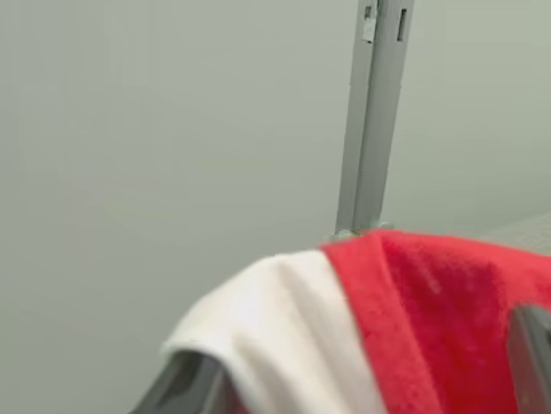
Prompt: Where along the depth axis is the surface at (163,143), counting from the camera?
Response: Approximately 62.1 centimetres.

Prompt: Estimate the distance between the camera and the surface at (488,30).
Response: Approximately 82.8 centimetres.

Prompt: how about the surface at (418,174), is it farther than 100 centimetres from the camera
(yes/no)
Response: No.

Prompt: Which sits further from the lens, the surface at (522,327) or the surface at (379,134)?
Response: The surface at (379,134).

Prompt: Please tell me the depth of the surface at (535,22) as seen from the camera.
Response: Approximately 87.4 centimetres.

